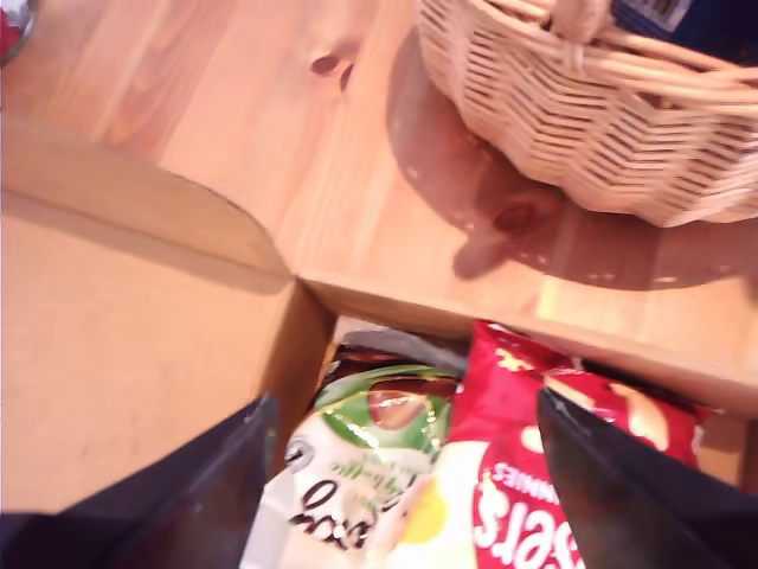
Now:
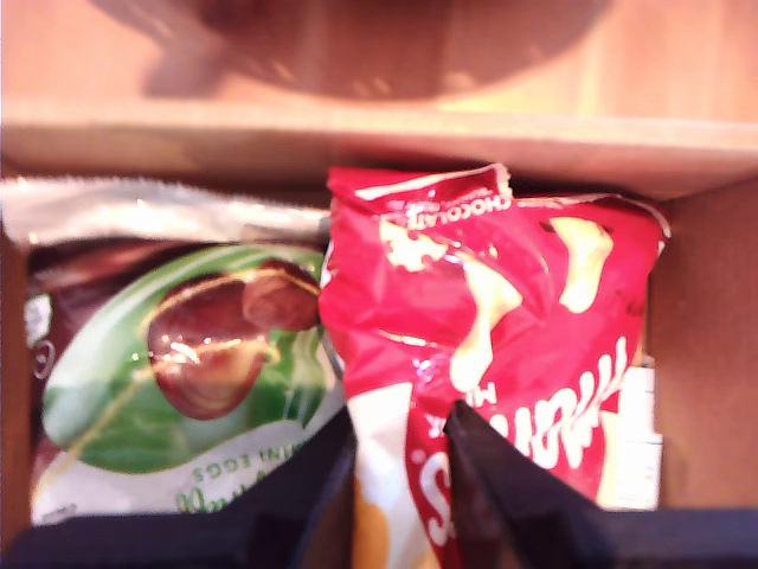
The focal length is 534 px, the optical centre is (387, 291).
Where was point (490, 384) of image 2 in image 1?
hidden
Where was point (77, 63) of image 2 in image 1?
[419, 242]
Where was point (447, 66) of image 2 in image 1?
[655, 269]
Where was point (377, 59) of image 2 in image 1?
[605, 259]
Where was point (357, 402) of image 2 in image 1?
moved
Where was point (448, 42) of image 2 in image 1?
[657, 254]
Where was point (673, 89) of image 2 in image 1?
out of view
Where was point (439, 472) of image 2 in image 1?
moved
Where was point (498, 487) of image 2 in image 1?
on the gripper
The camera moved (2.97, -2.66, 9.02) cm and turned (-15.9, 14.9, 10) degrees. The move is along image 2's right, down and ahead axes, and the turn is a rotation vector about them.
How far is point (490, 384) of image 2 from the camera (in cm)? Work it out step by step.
In image 1: hidden, so can't triangulate
Depth ≈ 12.0 cm
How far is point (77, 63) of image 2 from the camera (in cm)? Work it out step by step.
In image 1: (419, 242)
Lens distortion: small
With the camera's turn undone = (419, 242) rotated by (15.9, -14.9, -10) degrees = (252, 89)
Disparity in x = 252 − 77 = 175 px
Pixels from centre = 252 − 387 = -135 px
Depth = (focal length × move right − pixels from centre × move ahead) ÷ disparity = (534 × 2.97 − (-135) × 9.02) ÷ 175 = (1585.98 − (-1217.7)) ÷ 175 = 2803.68 ÷ 175 = 16.0 cm
